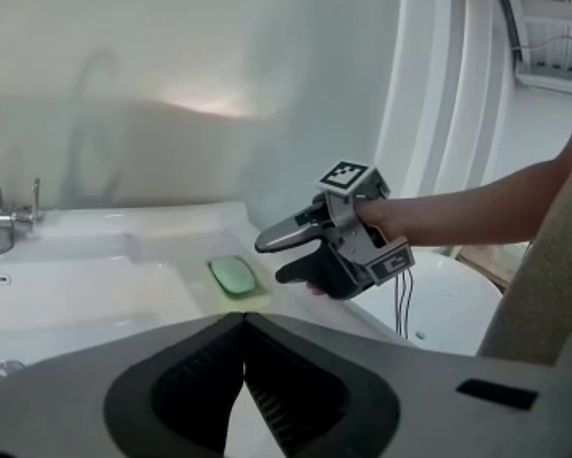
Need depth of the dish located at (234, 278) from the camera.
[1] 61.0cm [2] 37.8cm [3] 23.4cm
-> [2]
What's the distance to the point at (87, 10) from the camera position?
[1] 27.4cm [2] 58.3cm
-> [1]
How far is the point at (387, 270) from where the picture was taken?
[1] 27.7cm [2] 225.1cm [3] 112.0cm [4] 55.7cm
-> [1]
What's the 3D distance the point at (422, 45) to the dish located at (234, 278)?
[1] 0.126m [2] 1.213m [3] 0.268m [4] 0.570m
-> [2]
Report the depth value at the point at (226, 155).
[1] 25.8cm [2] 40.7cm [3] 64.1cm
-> [3]
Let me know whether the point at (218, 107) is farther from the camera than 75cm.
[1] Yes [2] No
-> [2]
